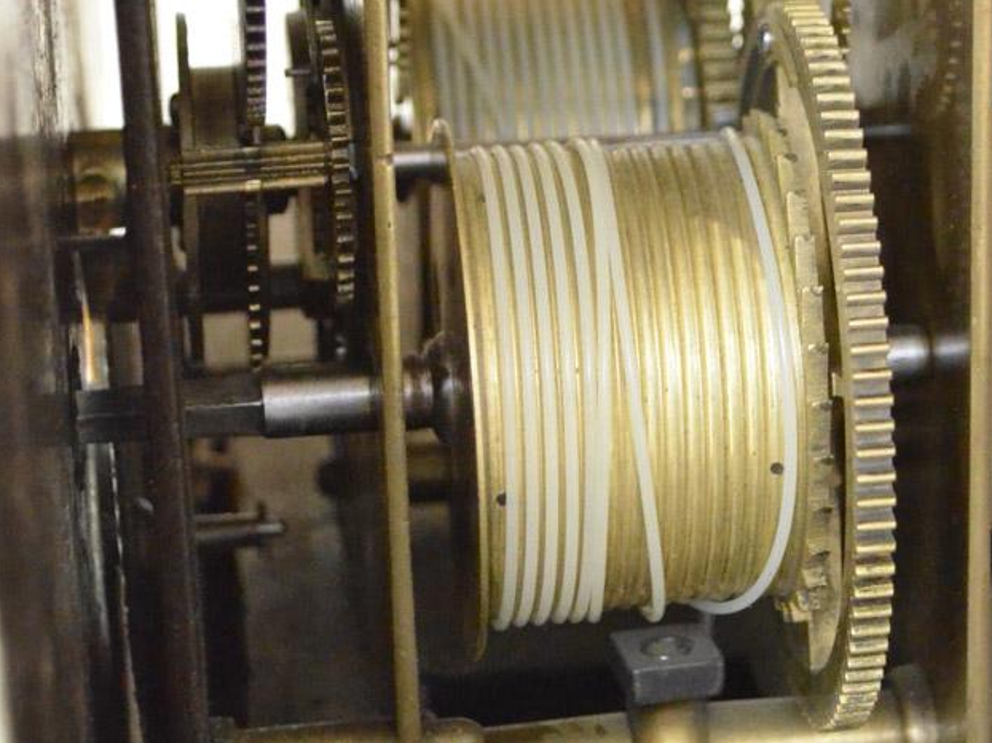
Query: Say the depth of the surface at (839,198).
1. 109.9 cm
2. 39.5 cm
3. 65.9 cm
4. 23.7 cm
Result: 2
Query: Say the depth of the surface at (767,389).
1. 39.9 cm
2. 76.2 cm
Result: 1
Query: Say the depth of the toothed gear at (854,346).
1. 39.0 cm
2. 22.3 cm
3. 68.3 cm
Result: 1
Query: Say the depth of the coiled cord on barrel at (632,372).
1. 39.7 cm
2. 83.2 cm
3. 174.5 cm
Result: 1
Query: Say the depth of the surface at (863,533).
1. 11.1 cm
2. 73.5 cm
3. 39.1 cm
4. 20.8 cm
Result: 3
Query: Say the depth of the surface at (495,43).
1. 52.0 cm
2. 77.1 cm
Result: 1
